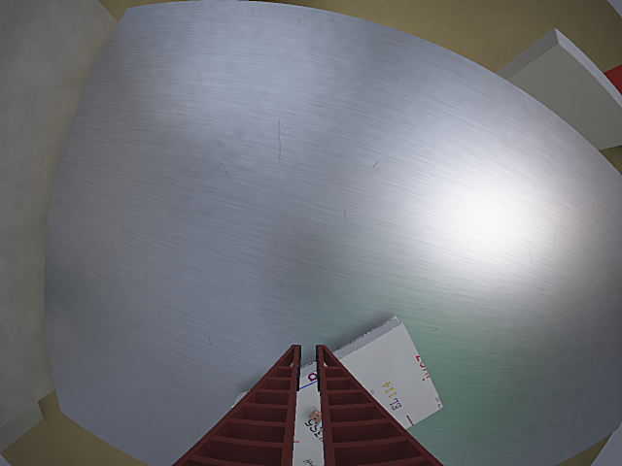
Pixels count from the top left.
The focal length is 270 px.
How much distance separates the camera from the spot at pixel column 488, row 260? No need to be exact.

262 mm.

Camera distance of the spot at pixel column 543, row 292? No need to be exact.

Its depth is about 266 mm.

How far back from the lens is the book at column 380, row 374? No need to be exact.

Roughly 240 mm from the viewpoint.

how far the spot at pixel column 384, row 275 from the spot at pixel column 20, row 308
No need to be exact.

It comes to 552 mm.

